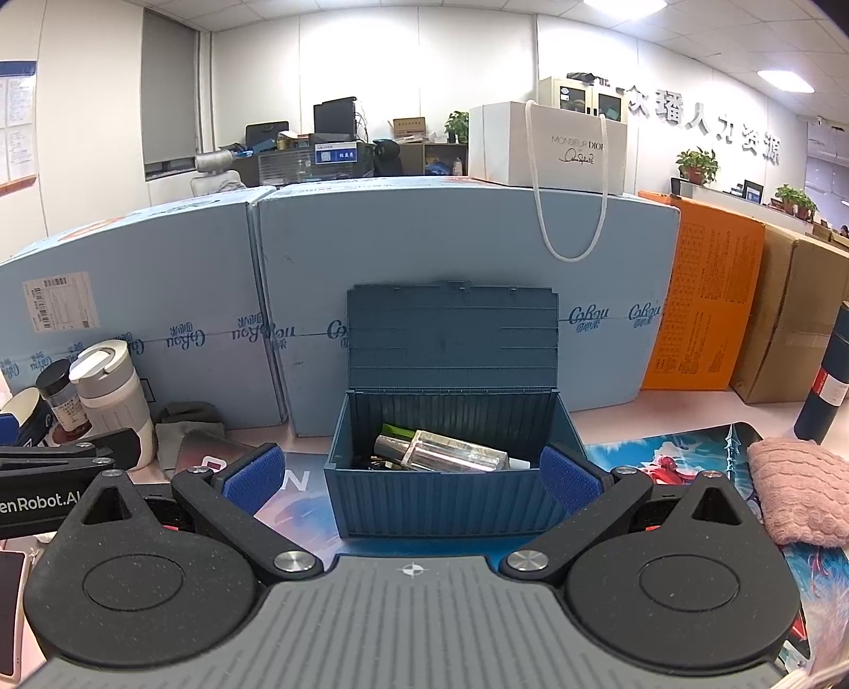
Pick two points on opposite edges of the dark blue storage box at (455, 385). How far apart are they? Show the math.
True size: about 23.8 cm
Opposite edges: (455, 283), (455, 536)
Size in pixels = 536 - 283 = 253 px
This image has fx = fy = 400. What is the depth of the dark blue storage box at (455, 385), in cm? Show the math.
Distance = focal length * true size / size in pixels = 400 * 23.8 / 253 = 37.6 cm
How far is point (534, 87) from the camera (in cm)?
331.5
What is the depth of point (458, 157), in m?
3.472
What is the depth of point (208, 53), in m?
2.993
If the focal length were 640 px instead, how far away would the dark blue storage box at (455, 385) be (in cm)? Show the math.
Distance = focal length * true size / size in pixels = 640 * 23.8 / 253 = 60.2 cm
